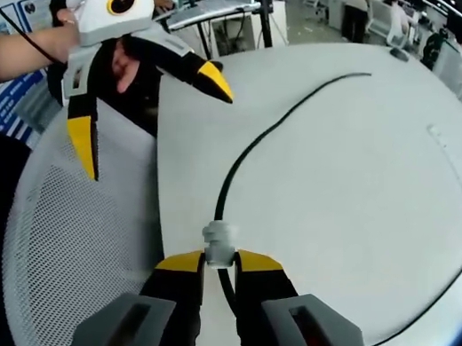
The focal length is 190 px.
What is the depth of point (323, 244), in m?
0.17
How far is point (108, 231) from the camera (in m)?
0.21
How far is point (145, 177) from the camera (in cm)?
29.7
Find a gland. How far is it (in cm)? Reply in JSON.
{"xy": [218, 241], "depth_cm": 10.8}
